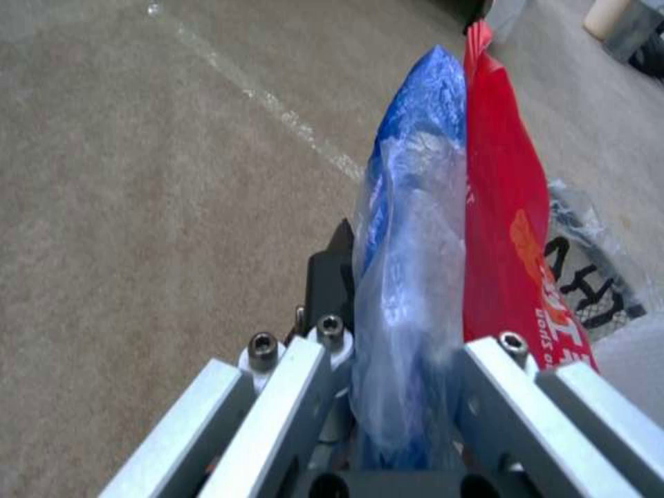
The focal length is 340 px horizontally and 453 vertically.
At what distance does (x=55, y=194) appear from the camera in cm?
41.2

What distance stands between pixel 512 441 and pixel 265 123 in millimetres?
611

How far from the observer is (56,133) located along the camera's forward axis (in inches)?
17.91

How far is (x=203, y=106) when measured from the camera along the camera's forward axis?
0.585m

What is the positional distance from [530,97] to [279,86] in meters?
1.035

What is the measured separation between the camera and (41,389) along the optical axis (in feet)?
1.029

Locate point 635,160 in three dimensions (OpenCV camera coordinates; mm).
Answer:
(1214, -265, 1326)

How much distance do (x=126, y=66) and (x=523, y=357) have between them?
2.220ft

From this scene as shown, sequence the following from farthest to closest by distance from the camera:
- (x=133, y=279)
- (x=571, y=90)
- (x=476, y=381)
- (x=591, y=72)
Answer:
(x=591, y=72)
(x=571, y=90)
(x=133, y=279)
(x=476, y=381)

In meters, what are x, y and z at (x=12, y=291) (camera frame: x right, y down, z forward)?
(-0.332, 0.033, 0.345)

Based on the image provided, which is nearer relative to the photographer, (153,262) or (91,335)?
(91,335)

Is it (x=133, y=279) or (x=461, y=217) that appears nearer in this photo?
(x=461, y=217)

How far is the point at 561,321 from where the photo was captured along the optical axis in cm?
10.8

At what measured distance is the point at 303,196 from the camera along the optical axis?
564mm

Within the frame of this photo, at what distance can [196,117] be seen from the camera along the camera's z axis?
0.565 metres

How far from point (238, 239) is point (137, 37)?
1.278ft

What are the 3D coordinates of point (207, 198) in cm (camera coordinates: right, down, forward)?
(-18.1, -5.5, 49.1)

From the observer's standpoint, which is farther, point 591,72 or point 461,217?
point 591,72

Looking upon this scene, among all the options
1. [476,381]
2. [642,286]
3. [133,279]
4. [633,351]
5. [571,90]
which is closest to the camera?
[476,381]

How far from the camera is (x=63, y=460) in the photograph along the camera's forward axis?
295 millimetres

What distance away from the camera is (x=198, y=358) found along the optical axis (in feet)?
1.240

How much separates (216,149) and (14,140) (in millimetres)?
251

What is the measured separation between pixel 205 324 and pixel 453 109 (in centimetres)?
36.8
